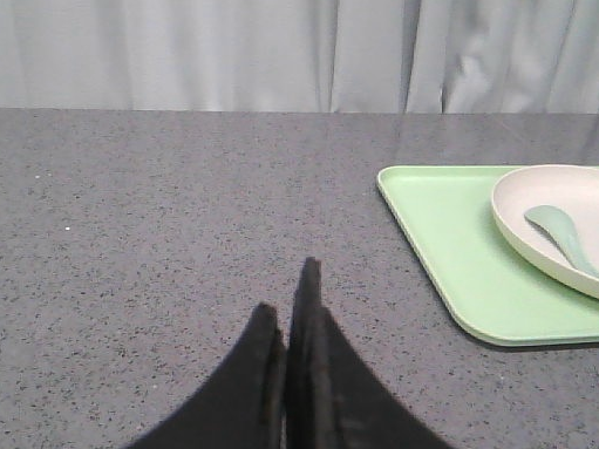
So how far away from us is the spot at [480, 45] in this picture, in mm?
778 mm
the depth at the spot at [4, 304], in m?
0.406 m
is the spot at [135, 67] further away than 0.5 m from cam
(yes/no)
yes
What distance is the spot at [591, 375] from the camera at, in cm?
39.3 cm
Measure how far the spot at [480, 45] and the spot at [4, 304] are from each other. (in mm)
656 mm
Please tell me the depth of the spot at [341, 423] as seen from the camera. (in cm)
7.5 cm
